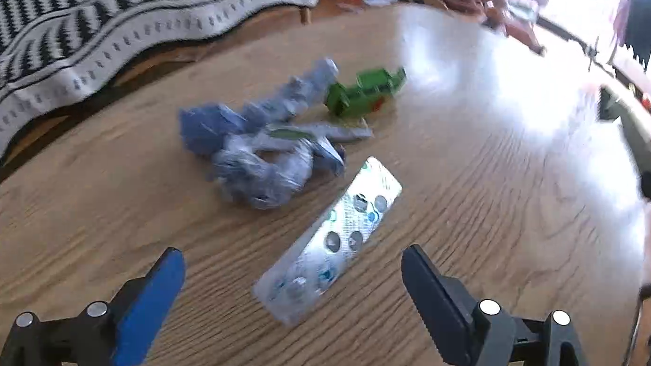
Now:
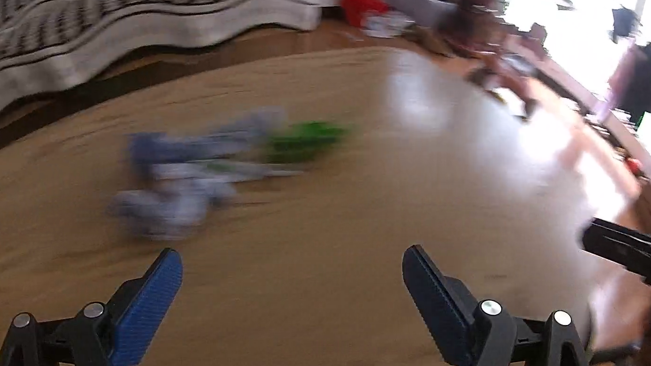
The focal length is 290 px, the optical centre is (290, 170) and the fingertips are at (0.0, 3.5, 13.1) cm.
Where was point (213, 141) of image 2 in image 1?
[275, 103]
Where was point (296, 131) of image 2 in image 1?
[358, 81]
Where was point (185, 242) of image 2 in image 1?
[277, 209]
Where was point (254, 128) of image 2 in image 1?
[310, 85]
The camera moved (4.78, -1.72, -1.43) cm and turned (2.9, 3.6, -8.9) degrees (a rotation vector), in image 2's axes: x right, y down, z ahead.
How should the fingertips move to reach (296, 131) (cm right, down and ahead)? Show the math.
Match in image 1: (358, 81)
Lens distortion: too large to triangulate
Depth by eye ~ 24.6 cm
Right of the camera = (x - centre x) * depth / focal length = (296 - 290) * 24.6 / 290 = 0.5 cm
Down from the camera = (y - centre y) * depth / focal length = (131 - 170) * 24.6 / 290 = -3.3 cm
From the fingertips = (right, down, depth) - fingertips = (0.5, -3.3, 24.6) - (0.0, 3.5, 13.1) = (0.5, -6.8, 11.5) cm
Between the fingers? no
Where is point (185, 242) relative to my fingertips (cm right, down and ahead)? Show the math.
Match in image 1: (277, 209)
Lens distortion: too large to triangulate
Depth by eye ~ 19.7 cm
Right of the camera ~ -7.6 cm
Down from the camera ~ 5.3 cm
From the fingertips = (right, down, depth) - fingertips = (-7.6, 5.3, 19.7) - (0.0, 3.5, 13.1) = (-7.6, 1.8, 6.6) cm
Between the fingers? no
